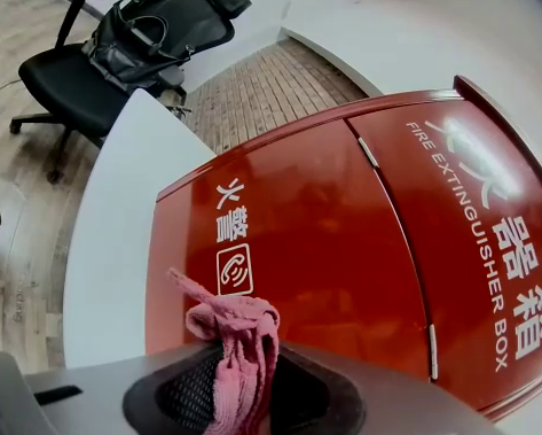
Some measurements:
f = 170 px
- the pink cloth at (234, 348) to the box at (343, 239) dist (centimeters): 10.6
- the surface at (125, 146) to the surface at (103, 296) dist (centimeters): 26.1
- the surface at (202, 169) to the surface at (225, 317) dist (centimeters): 21.5
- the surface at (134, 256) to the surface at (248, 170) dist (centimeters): 20.5
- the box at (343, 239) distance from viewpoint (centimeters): 12.9
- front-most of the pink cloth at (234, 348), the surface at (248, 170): pink cloth at (234, 348)
